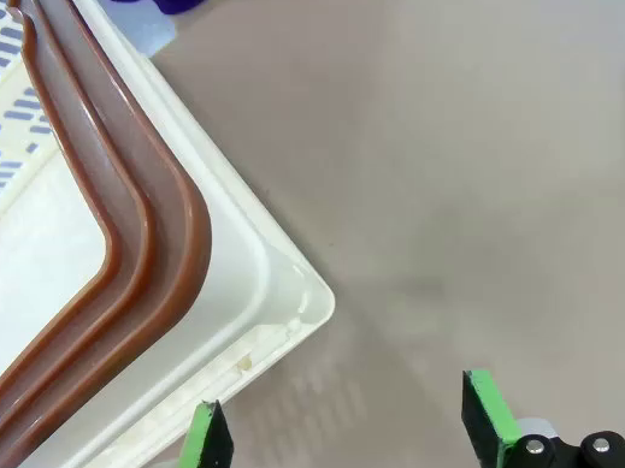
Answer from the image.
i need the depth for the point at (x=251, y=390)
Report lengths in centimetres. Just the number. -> 26.1
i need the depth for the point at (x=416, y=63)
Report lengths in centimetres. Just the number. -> 29.0
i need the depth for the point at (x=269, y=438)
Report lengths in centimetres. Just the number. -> 25.2
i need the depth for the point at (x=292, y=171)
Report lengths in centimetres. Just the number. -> 28.6
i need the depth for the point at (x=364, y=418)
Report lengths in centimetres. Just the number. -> 24.6
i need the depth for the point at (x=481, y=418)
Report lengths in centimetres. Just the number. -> 10.8
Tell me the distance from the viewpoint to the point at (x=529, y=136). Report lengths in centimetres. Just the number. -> 26.6
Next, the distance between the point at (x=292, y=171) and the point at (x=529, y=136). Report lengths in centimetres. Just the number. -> 16.3
